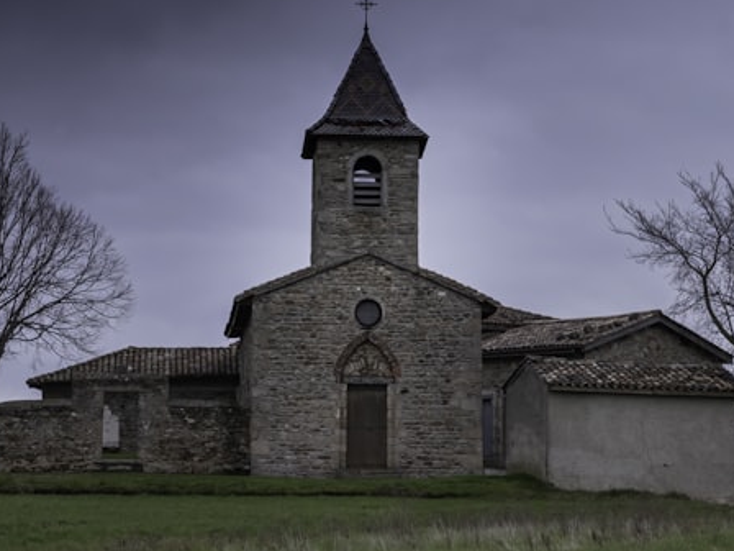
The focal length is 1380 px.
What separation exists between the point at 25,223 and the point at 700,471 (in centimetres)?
2269

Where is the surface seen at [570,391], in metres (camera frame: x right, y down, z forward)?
(4.93, 2.79, 33.42)

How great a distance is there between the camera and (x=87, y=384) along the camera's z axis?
42997 mm

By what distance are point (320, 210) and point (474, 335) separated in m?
6.17

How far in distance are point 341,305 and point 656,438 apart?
8831 mm

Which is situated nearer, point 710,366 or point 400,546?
point 400,546

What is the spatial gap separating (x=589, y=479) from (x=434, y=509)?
29.1ft

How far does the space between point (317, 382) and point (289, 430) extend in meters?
1.44

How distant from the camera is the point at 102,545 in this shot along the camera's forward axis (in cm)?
1796

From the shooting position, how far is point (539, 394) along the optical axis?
1339 inches

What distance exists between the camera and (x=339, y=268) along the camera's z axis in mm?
36839

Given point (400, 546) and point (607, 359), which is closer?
point (400, 546)

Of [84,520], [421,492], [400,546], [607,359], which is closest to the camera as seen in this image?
[400,546]

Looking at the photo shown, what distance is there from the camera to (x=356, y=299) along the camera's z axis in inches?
1445

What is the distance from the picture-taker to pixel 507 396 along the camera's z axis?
121ft

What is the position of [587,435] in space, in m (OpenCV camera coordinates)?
(5.32, 3.85, 33.37)

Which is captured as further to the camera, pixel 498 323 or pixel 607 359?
pixel 498 323

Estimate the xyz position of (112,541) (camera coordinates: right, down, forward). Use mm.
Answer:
(-3420, 3573, 18525)

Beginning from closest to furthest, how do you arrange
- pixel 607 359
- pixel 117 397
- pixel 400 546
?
pixel 400 546, pixel 607 359, pixel 117 397

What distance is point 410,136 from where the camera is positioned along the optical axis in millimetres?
40098

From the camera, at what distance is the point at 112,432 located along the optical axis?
43112 millimetres

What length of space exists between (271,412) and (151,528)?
14.6 metres

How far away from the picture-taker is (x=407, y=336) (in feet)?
121
